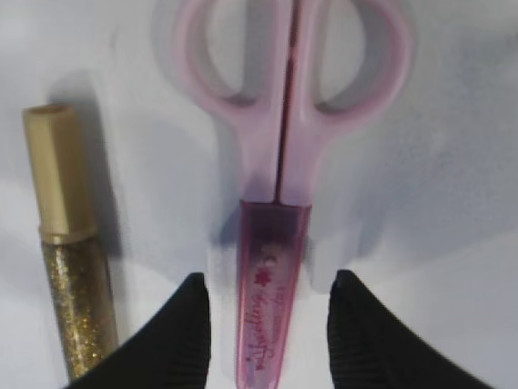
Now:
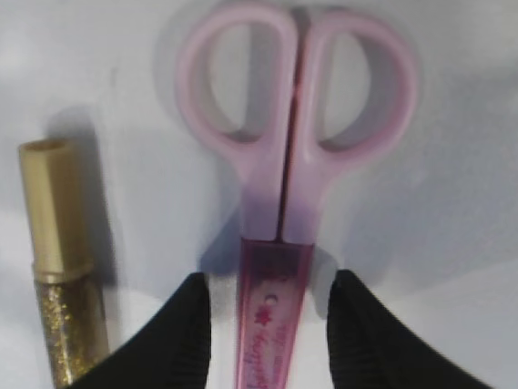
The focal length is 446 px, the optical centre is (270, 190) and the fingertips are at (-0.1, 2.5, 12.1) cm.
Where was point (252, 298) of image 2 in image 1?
[252, 259]
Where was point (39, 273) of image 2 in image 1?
[46, 235]
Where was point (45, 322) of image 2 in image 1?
[53, 283]
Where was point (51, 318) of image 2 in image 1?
[58, 278]
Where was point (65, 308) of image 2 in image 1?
[71, 269]
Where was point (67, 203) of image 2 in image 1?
[71, 166]
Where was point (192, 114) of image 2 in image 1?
[191, 78]
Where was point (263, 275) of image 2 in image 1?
[262, 237]
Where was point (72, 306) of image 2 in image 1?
[78, 267]
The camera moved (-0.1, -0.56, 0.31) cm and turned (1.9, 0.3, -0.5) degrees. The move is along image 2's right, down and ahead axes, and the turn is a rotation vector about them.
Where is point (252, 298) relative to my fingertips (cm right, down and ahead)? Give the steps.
In image 1: (252, 259)
Lens distortion: small
Without the rotation = (252, 259) rotated by (-1.9, -0.3, 0.5) degrees = (249, 274)
Disparity in y = 274 - 298 = -24 px
Pixels from centre = 274 - 190 = 84 px
Depth = (focal length * move down - pixels from centre * move ahead) / disparity = (446 * (-0.56) - 84 * 0.31) / (-24) = (-249.76 - 26.04) / (-24) = -275.8 / (-24) = 11.5 cm
Right of the camera = (x - centre x) * depth / focal length = (252 - 270) * 11.5 / 446 = -0.5 cm
Down from the camera = (y - centre y) * depth / focal length = (298 - 190) * 11.5 / 446 = 2.8 cm
Offset = (right, down, depth) - fingertips = (-0.5, 2.8, 11.5) - (-0.1, 2.5, 12.1) = (-0.4, 0.3, -0.6) cm
Between the fingers? yes
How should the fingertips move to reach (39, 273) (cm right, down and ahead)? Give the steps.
In image 1: (46, 235)
Lens distortion: small
Without the rotation = (46, 235) rotated by (-1.9, -0.3, 0.5) degrees = (42, 248)
Disparity in y = 248 - 273 = -25 px
Pixels from centre = 248 - 190 = 58 px
Depth = (focal length * move down - pixels from centre * move ahead) / disparity = (446 * (-0.56) - 58 * 0.31) / (-25) = (-249.76 - 17.98) / (-25) = -267.74 / (-25) = 10.7 cm
Right of the camera = (x - centre x) * depth / focal length = (39 - 270) * 10.7 / 446 = -5.5 cm
Down from the camera = (y - centre y) * depth / focal length = (273 - 190) * 10.7 / 446 = 2.0 cm
Offset = (right, down, depth) - fingertips = (-5.5, 2.0, 10.7) - (-0.1, 2.5, 12.1) = (-5.4, -0.5, -1.4) cm
Between the fingers? no
